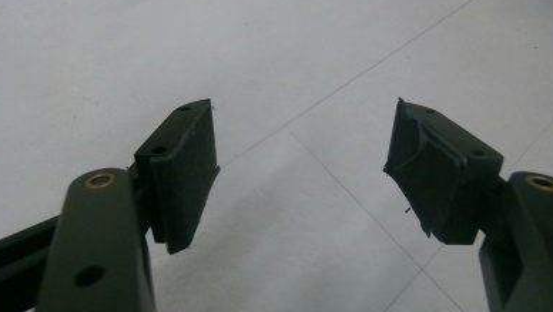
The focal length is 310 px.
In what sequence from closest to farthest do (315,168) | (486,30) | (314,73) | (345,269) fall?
1. (345,269)
2. (315,168)
3. (314,73)
4. (486,30)

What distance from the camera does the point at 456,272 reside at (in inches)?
5.26

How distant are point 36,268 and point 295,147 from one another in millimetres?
113

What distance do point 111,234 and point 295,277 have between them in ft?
0.281

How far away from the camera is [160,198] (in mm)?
81

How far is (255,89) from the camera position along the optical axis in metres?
0.173

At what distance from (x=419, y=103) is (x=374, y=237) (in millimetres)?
85

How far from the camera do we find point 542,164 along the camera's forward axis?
0.162 m

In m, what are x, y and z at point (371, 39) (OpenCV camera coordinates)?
(0.061, -0.075, 0.197)

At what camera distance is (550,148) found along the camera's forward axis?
16.6 centimetres

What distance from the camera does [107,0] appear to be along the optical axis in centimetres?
19.8

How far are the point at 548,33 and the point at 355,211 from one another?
0.658 ft

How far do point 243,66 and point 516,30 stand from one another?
19.2 cm

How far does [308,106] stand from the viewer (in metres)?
0.170

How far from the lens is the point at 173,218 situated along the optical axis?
84 millimetres

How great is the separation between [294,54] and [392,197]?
3.96 inches

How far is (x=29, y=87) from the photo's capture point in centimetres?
16.3

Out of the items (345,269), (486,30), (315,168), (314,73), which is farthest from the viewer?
(486,30)

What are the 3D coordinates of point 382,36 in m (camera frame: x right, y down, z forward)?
(0.069, -0.078, 0.198)

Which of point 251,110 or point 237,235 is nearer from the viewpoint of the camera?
point 237,235

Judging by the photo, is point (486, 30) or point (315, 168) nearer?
point (315, 168)

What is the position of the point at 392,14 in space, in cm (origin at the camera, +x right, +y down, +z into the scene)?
(8.0, -9.7, 20.8)
